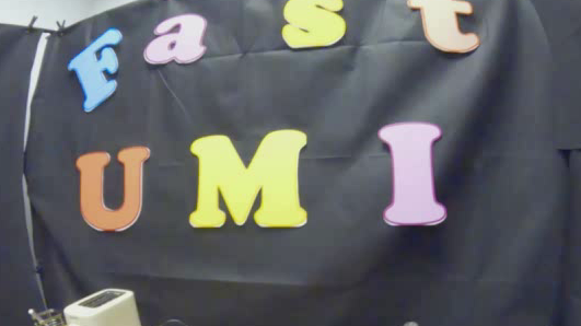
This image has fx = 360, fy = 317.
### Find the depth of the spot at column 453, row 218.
33.4in.

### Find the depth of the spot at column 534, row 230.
30.1in.

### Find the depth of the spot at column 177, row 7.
46.7in.

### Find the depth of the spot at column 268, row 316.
36.9in.

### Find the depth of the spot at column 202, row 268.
39.4in.

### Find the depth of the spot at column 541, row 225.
29.9in.

